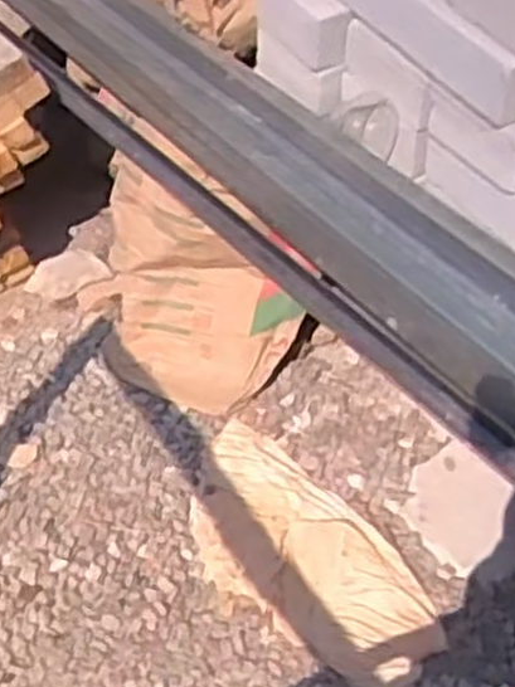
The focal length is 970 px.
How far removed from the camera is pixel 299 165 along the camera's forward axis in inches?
56.97

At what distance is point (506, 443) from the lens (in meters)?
1.17

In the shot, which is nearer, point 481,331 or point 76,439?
point 481,331

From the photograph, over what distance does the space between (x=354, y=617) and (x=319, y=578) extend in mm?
76

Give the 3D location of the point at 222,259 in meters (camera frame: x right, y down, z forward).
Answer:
(-0.060, -0.143, 1.647)

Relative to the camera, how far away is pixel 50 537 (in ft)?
4.95

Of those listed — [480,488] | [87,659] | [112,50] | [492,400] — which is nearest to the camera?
[492,400]

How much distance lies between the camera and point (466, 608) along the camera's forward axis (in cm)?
137.1

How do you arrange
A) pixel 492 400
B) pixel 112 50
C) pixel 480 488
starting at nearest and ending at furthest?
pixel 492 400 < pixel 480 488 < pixel 112 50

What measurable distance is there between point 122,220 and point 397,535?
0.78 meters

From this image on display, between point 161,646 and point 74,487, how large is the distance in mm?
320

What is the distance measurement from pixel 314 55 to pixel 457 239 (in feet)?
1.30

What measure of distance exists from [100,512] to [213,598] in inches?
9.67

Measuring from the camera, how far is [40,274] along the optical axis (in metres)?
1.91

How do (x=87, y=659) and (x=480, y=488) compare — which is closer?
(x=87, y=659)

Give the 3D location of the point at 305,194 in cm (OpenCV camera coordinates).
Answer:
(7.0, -21.8, 141.5)

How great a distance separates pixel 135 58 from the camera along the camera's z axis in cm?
165.1

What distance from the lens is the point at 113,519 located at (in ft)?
5.00

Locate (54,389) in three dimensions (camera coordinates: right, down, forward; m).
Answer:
(-0.362, 0.082, 1.728)

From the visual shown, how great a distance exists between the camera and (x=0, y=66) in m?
1.64

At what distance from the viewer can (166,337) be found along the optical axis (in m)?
1.73

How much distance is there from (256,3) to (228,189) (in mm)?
297
